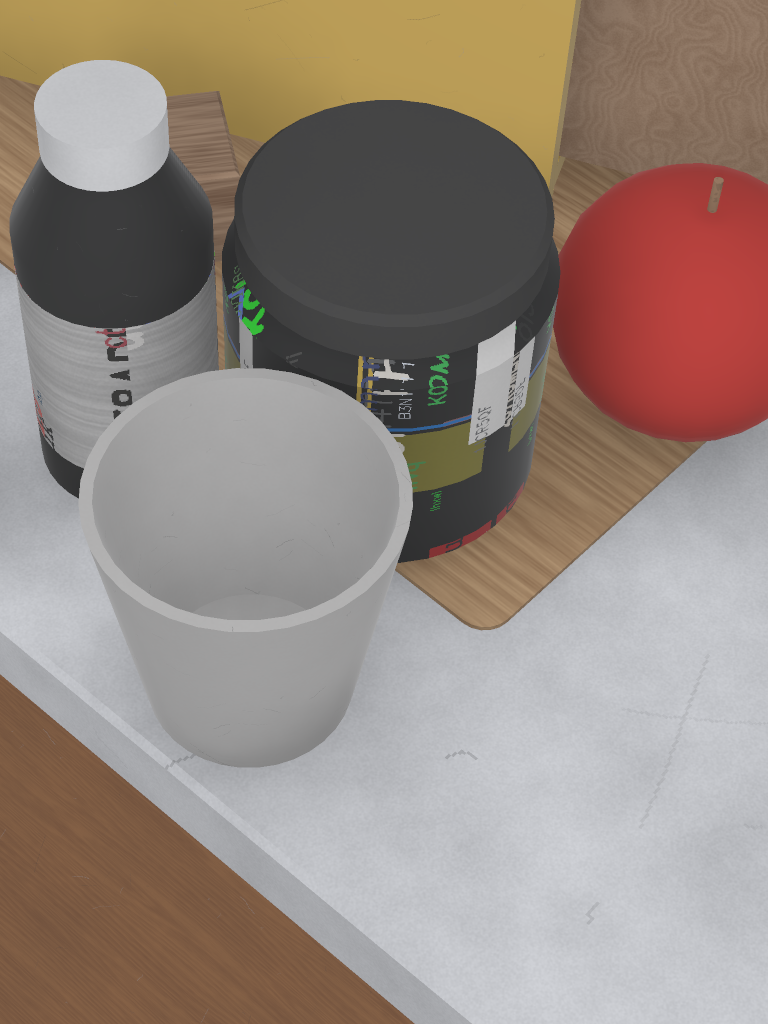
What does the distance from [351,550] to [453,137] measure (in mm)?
104

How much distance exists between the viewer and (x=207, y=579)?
1.693ft

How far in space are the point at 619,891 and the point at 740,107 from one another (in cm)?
23.5

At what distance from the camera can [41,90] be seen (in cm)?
46.3

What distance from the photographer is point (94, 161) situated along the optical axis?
1.493 ft

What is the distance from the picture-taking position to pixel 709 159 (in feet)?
1.973

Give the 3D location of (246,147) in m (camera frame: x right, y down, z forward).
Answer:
(-0.043, -0.113, 0.629)

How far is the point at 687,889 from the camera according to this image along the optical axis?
48.2 cm

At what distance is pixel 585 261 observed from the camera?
52.8 centimetres

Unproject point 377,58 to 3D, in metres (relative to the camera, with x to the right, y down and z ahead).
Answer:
(-0.002, -0.132, 0.590)

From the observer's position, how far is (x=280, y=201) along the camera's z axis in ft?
1.576

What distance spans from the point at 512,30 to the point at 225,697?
218 millimetres

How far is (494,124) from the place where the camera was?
1.954 ft

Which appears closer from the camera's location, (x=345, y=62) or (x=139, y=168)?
(x=139, y=168)

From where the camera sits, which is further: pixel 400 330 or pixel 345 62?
pixel 345 62

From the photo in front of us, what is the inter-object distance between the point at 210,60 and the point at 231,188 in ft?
0.190

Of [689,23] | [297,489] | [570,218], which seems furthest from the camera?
[570,218]
